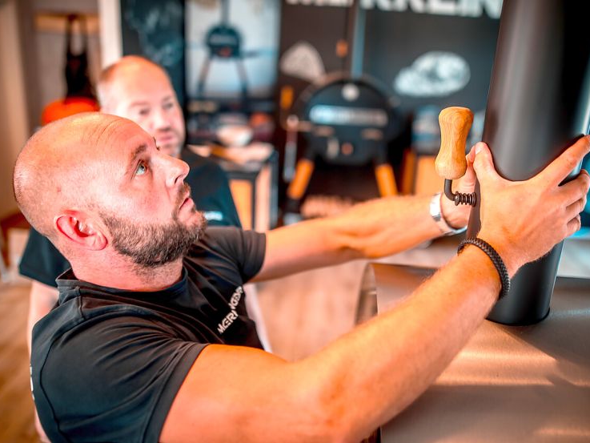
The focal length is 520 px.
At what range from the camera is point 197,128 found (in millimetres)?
4787

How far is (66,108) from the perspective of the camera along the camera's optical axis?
351 centimetres

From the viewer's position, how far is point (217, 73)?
4.68 m

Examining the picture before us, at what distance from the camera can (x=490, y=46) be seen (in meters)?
4.40

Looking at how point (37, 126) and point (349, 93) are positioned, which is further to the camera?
point (37, 126)

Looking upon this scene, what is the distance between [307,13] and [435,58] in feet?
3.86

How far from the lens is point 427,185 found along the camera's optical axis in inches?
173

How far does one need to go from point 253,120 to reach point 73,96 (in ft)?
5.00

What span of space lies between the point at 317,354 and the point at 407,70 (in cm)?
416

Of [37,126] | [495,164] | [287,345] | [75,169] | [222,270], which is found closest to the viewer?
[495,164]

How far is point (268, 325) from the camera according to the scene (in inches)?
124

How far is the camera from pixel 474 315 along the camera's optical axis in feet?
2.35

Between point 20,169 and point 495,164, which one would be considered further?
point 20,169

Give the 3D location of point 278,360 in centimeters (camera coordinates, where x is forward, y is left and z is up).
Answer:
(79, 2, -21)

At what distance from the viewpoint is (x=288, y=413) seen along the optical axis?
28.2 inches

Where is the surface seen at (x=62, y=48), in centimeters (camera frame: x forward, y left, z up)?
(510, 224, 166)

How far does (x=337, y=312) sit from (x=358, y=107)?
1.78 metres

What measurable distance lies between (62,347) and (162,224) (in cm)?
28

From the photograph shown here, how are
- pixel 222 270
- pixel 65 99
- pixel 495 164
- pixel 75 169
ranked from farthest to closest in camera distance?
pixel 65 99
pixel 222 270
pixel 75 169
pixel 495 164

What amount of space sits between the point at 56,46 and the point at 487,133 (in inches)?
207

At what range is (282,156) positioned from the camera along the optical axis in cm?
491

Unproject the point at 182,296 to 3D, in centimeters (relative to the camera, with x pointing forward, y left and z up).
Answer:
(110, 24, -16)

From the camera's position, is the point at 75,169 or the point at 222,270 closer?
the point at 75,169
